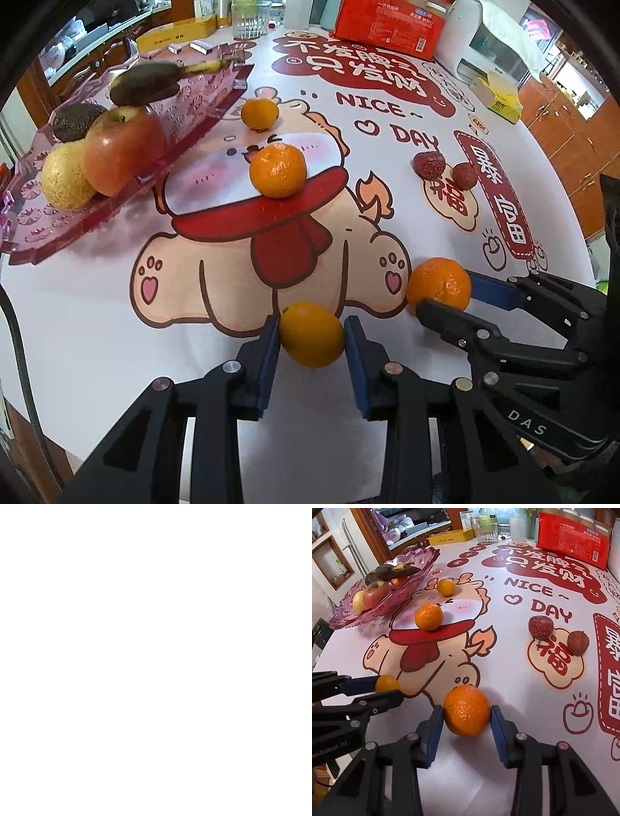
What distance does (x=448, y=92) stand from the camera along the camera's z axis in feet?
1.077

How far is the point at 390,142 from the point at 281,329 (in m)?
0.219

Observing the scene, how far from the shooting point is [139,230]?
0.489 ft

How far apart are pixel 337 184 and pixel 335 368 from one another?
13.9cm

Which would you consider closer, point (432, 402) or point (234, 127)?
point (432, 402)

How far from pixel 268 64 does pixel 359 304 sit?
0.349 m

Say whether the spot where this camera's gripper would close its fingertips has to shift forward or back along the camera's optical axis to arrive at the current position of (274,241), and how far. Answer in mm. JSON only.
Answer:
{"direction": "forward", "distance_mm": 31}

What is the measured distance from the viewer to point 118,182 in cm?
11.2

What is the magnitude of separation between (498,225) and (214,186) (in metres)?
0.296

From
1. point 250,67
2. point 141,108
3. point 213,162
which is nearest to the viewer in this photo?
point 141,108

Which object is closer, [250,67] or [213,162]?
[250,67]

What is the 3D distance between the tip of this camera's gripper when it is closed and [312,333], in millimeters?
23

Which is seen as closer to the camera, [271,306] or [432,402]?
[432,402]

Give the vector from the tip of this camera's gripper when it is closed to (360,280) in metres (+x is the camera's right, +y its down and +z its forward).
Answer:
(0.036, -0.022, 0.031)

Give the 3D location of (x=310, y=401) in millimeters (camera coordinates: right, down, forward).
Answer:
(1, 85, 129)

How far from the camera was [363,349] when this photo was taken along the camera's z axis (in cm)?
9.1

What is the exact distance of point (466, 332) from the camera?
0.324 ft

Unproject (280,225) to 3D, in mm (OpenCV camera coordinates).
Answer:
(-20, -26, 167)

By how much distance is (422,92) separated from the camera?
0.296m

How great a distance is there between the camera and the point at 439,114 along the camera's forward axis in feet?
0.900

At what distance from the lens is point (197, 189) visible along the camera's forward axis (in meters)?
0.168

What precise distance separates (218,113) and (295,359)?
0.458ft

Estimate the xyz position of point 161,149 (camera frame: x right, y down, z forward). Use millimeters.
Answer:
(-103, -80, 131)

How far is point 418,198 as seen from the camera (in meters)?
0.197

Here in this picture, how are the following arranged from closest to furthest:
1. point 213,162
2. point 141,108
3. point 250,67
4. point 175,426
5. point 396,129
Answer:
point 175,426, point 141,108, point 250,67, point 213,162, point 396,129

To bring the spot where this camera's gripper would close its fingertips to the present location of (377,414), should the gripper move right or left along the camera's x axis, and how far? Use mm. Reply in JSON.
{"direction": "right", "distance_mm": 23}

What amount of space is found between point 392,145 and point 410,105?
12.7 cm
